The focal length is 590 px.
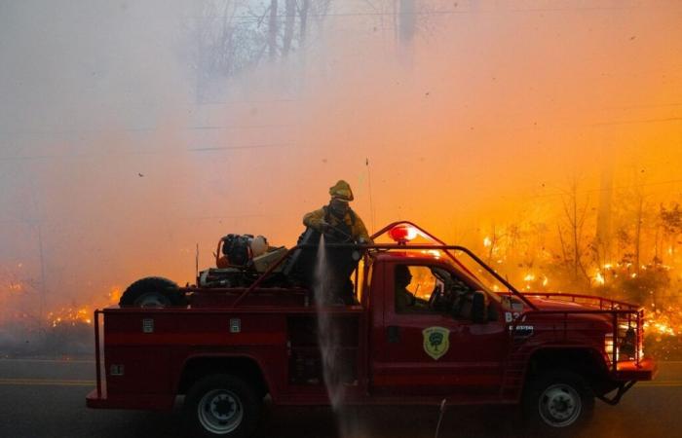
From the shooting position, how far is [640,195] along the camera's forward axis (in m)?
12.1

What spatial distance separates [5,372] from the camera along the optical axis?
27.1 ft

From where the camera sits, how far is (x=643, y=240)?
1186cm

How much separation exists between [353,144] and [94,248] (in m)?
5.96

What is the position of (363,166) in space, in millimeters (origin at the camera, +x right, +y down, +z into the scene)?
(485, -1104, 12562)

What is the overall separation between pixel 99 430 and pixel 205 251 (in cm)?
736

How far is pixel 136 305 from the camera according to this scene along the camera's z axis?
5750 millimetres

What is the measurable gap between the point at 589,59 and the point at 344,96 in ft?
16.8

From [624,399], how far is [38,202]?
38.0ft

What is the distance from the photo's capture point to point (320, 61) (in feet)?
41.4

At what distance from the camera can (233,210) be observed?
12.9 meters

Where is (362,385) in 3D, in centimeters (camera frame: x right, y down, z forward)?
(19, 144, 511)

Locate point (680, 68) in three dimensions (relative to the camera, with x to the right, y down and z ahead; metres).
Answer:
(6.89, -3.06, 12.04)

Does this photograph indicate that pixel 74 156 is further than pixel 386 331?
Yes

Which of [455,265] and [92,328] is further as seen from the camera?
[92,328]

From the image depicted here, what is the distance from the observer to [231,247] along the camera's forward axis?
6340 millimetres

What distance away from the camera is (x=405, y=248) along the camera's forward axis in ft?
17.2

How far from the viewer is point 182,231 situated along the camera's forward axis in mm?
12812

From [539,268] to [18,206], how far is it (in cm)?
1106

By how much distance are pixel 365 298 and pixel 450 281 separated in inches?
32.0

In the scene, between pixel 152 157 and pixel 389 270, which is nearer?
pixel 389 270

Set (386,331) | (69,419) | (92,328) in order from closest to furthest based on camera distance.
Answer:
1. (386,331)
2. (69,419)
3. (92,328)

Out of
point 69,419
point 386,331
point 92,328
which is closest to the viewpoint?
point 386,331
